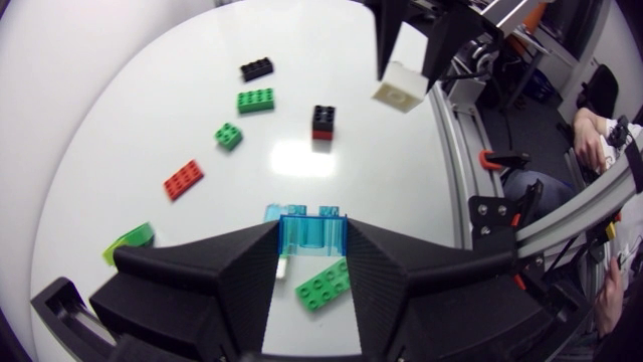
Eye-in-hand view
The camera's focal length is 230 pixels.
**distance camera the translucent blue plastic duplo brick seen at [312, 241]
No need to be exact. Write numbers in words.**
Ten centimetres

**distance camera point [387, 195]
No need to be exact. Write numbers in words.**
Twenty-nine centimetres

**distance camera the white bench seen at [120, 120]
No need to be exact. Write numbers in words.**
Thirty-eight centimetres

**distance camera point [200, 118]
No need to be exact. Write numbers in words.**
Thirty-six centimetres

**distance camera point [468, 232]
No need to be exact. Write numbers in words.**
Twenty-two centimetres

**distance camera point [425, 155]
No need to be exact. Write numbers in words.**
Thirty-two centimetres

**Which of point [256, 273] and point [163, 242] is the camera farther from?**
Point [163, 242]

